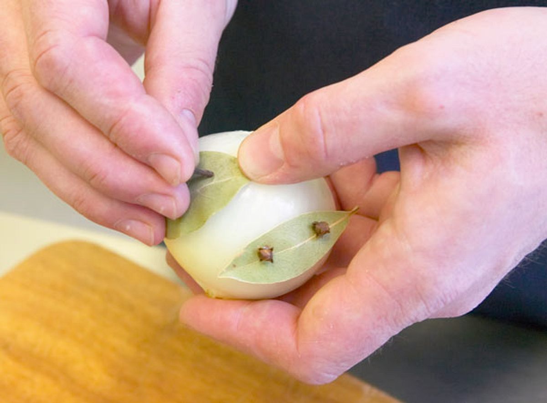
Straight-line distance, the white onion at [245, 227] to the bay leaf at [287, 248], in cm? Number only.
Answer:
1.7
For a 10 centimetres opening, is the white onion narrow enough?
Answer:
yes
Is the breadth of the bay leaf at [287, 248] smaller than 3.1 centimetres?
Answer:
yes
